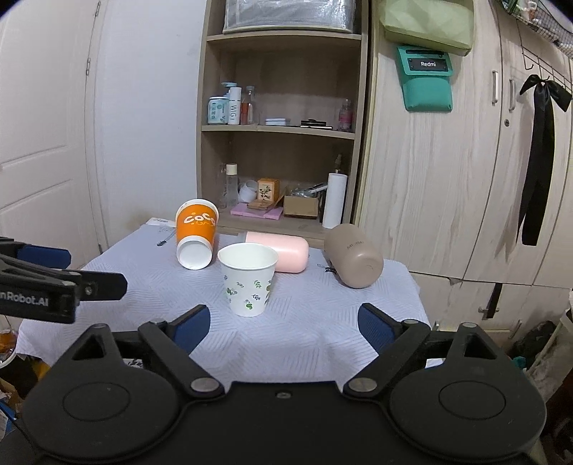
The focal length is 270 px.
Input: If the camera pans left, does the orange paper cup leave the frame earlier or later than whatever is at the centre right now?
Output: Later.
Input: If this photo were flipped vertically, top to bottom, would the pink tumbler at pixel column 291, row 249 be on the right or left side of the orange paper cup?
Output: Right.
